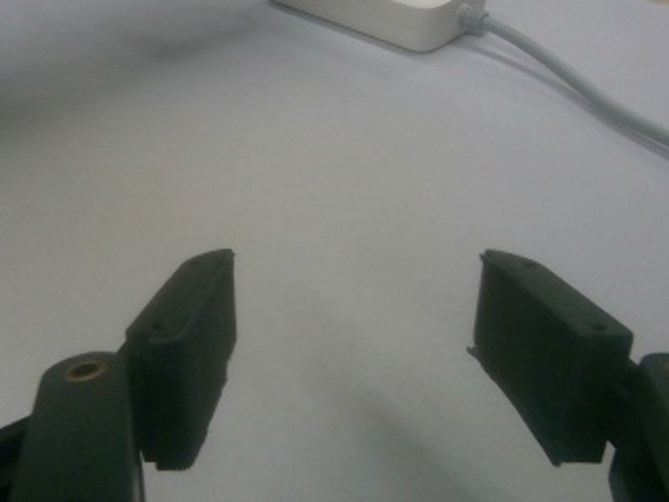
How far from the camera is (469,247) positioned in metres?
0.198

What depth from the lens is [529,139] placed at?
0.810ft

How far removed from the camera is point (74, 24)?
13.95 inches

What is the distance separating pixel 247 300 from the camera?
0.181 meters

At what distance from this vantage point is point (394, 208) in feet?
0.702

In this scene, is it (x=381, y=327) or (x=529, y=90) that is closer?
(x=381, y=327)

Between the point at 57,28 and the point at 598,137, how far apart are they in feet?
1.290

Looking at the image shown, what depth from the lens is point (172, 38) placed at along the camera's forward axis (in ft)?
1.083

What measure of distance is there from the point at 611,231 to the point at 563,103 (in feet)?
0.329

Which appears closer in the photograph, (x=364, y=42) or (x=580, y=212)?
(x=580, y=212)

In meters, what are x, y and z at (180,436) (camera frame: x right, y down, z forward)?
(-0.024, 0.029, 0.069)

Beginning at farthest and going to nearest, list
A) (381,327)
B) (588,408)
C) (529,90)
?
1. (529,90)
2. (381,327)
3. (588,408)

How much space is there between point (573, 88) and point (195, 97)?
8.98 inches

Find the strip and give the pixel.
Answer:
[377,15]

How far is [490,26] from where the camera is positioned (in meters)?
0.305

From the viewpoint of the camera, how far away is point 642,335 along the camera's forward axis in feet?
0.559

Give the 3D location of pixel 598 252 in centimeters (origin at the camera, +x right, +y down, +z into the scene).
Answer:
(11.2, 0.0, 19.7)

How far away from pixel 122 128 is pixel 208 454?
19.7cm
